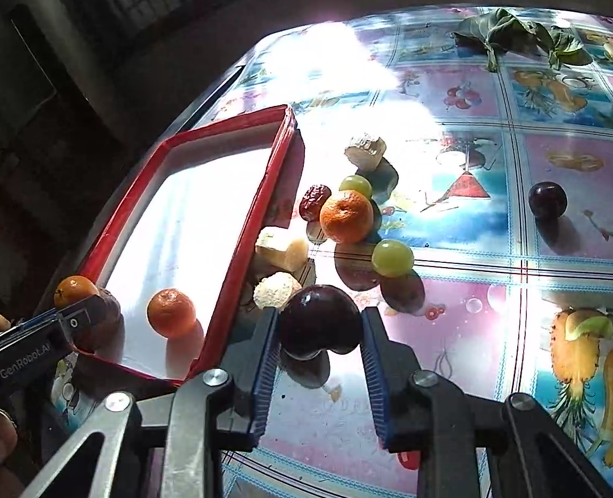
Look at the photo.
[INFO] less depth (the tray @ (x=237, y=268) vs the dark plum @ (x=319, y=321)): The dark plum.
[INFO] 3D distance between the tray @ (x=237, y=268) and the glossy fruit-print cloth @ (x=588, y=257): 9.2 inches.
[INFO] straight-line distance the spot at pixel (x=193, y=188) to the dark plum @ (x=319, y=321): 11.2 inches.
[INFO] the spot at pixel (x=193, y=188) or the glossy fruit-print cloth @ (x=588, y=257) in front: The glossy fruit-print cloth @ (x=588, y=257).
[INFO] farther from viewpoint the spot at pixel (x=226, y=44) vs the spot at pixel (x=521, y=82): The spot at pixel (x=226, y=44).
